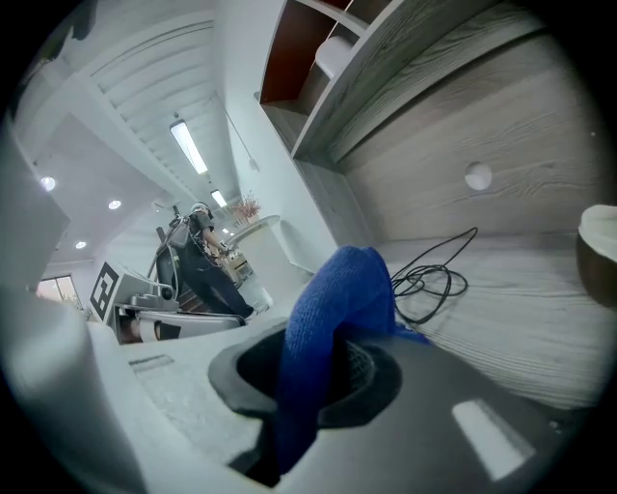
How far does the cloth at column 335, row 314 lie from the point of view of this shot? Close to 0.076 meters.
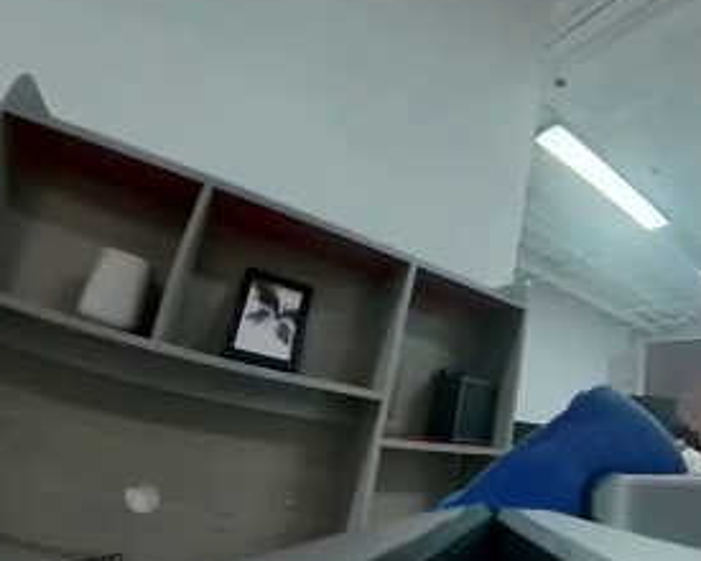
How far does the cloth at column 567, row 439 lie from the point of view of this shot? Close to 0.137 meters.
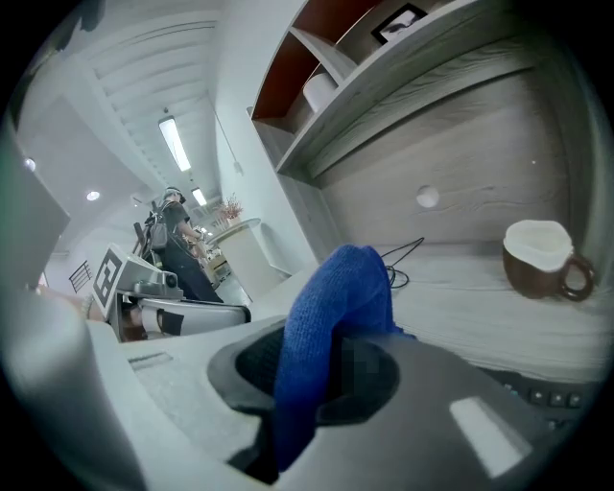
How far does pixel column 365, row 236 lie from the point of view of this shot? Close to 0.446 meters.
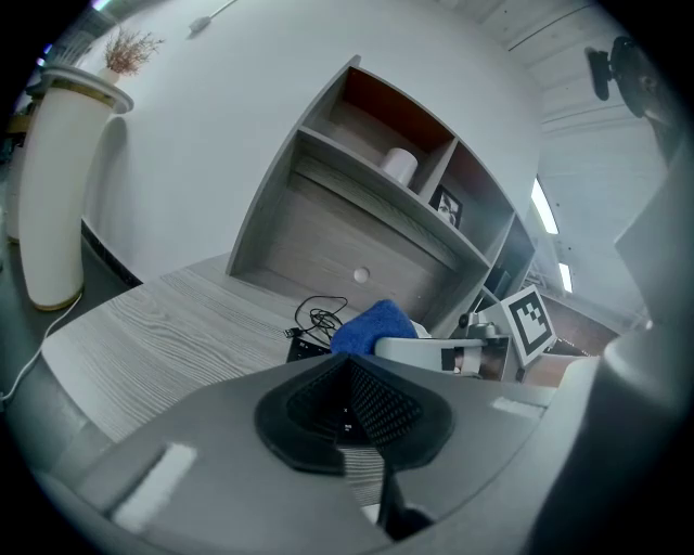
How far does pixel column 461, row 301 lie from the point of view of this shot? Close to 0.458 meters.
